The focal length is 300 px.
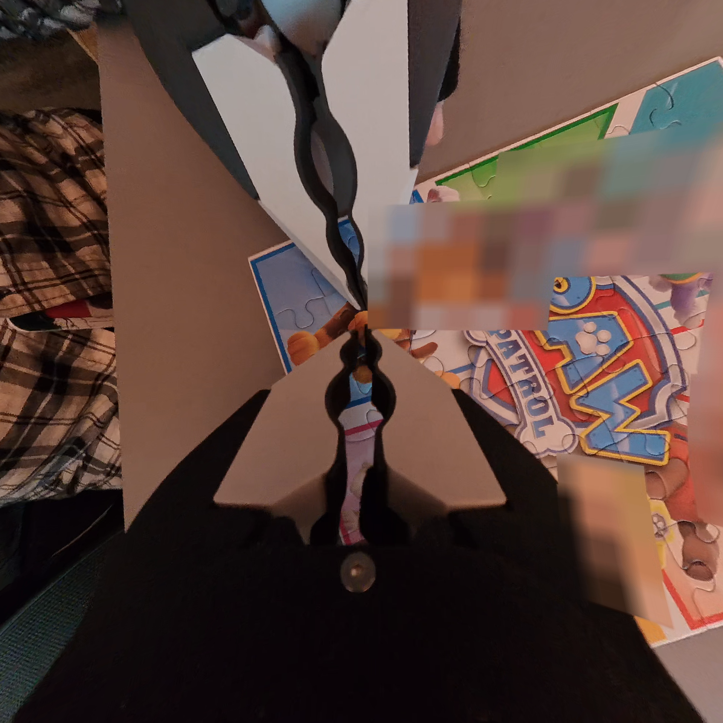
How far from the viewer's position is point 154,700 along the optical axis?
0.123 ft

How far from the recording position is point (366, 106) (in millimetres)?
91

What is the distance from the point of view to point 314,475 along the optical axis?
69mm

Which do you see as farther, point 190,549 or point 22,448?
point 22,448

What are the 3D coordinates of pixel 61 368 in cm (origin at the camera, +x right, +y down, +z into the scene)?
(-22.9, 0.5, 23.2)

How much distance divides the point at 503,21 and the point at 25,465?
0.45 metres

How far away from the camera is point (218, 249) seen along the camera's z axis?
0.18 metres

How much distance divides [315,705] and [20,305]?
11.15 inches

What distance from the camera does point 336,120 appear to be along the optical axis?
0.312 feet

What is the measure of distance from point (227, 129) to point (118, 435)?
30.1cm

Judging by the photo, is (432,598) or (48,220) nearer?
(432,598)

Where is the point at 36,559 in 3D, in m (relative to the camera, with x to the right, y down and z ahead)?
(-0.377, 0.230, 0.352)

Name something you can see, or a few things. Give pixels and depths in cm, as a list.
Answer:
- plaid cloth (51, 273): 22.0 cm

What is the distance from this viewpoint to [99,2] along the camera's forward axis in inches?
7.63

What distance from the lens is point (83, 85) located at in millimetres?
1078

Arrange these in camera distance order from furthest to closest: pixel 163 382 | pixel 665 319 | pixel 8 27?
1. pixel 8 27
2. pixel 163 382
3. pixel 665 319

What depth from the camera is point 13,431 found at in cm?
21.9

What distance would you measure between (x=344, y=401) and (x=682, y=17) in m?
0.27
